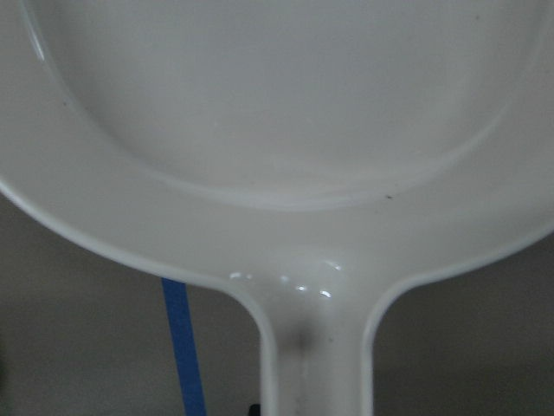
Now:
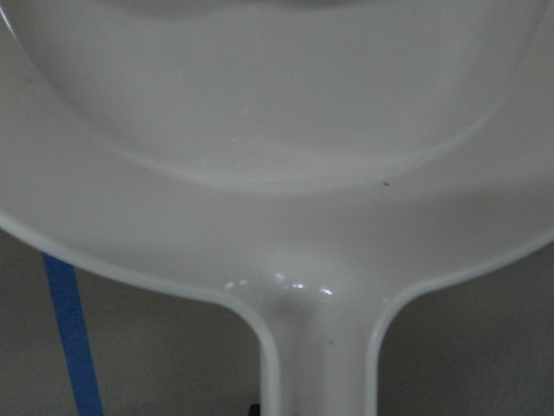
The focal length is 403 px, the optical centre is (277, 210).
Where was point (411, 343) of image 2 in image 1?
[494, 272]
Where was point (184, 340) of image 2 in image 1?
hidden
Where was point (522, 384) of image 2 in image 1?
out of view
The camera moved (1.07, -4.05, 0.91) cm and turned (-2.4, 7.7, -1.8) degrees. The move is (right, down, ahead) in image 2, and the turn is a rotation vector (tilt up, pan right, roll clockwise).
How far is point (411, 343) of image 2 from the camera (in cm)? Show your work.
Match in image 1: (494, 272)
Lens distortion: small
With the camera's turn undone = (494, 272) rotated by (2.4, -7.7, 1.8) degrees = (426, 257)
Disparity in y = 257 - 343 = -86 px
Pixels from centre = 257 - 210 = 47 px
Depth = (focal length * move down - pixels from centre * move ahead) / disparity = (403 * (-4.05) - 47 * 0.91) / (-86) = (-1632.15 - 42.77) / (-86) = -1674.92 / (-86) = 19.5 cm
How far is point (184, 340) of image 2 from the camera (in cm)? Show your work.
Match in image 1: hidden, so can't triangulate
Depth ~ 17.4 cm
